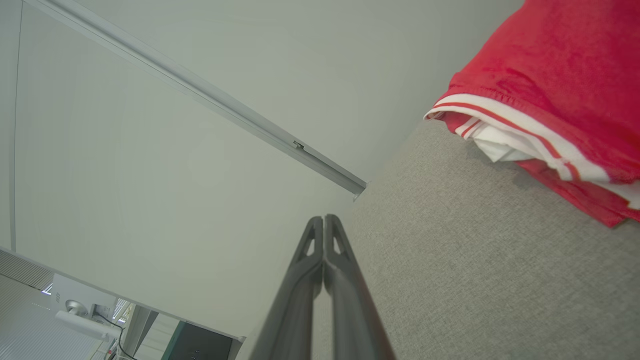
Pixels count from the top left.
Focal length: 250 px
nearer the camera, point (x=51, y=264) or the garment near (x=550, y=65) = the garment near (x=550, y=65)
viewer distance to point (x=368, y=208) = 40 cm
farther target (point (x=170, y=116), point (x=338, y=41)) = point (x=170, y=116)
